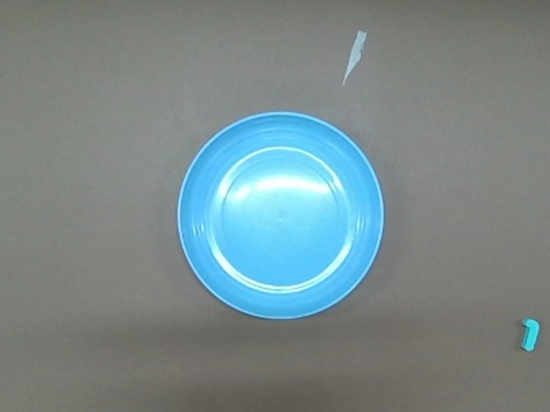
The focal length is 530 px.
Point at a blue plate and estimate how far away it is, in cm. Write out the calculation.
Pixel: (279, 197)
Edge pixels: (281, 112), (281, 318)
Apparent size = 318 - 112 = 206 px
Physical size: about 19.8 cm
Distance = focal length * physical size / apparent size = 530 * 19.8 / 206 = 50.9 cm
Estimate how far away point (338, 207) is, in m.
0.52
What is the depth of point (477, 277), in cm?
53.5
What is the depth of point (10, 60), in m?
0.51
